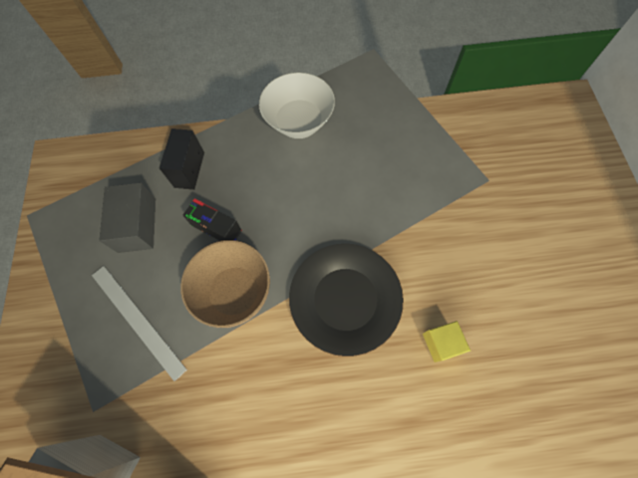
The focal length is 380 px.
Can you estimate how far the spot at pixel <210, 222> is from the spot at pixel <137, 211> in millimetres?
98
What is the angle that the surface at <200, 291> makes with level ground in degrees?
56
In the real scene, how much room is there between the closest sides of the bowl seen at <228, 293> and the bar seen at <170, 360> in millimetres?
60
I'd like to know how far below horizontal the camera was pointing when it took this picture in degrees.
69
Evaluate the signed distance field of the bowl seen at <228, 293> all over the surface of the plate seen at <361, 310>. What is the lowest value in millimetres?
28
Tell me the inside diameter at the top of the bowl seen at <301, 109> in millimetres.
110
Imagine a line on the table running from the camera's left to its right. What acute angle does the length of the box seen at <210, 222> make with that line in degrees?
29
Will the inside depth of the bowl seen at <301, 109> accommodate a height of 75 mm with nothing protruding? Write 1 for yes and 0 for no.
0
